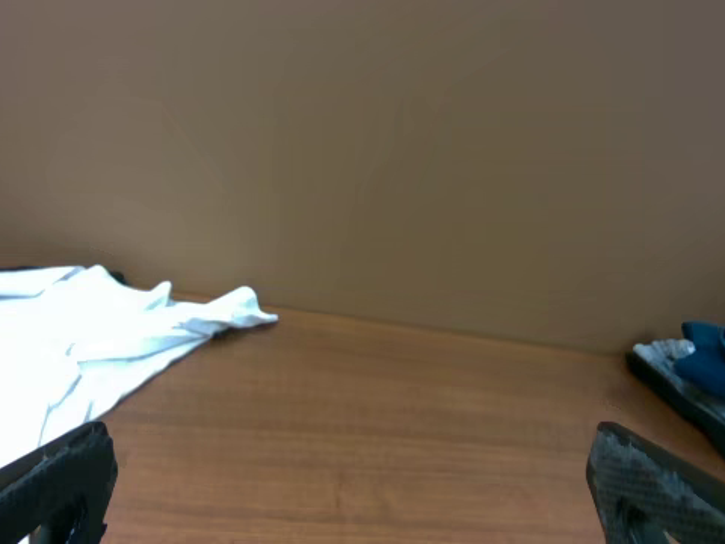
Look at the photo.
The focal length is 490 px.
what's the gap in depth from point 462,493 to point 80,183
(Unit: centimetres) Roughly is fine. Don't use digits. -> fourteen centimetres
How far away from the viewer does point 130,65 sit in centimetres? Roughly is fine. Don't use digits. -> fifty-one centimetres
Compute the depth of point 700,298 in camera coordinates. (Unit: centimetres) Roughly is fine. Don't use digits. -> seventy-two centimetres
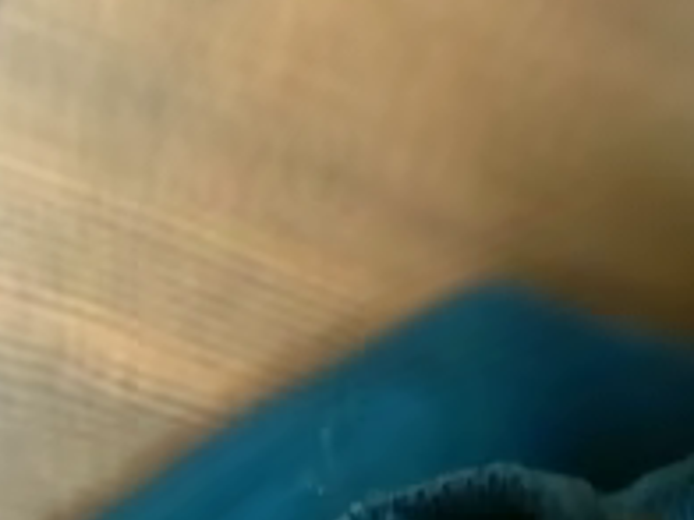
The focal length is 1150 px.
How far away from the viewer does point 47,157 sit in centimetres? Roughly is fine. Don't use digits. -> twenty-two centimetres
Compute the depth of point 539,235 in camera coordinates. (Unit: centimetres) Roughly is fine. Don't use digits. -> twenty-three centimetres
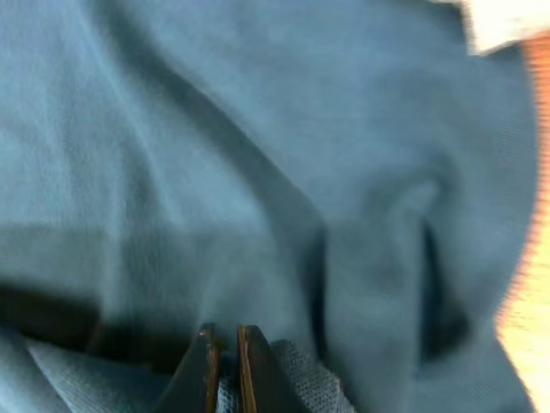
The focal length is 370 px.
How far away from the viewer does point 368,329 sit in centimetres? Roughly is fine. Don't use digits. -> sixteen centimetres
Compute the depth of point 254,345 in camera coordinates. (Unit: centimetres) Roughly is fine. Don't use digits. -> eight centimetres
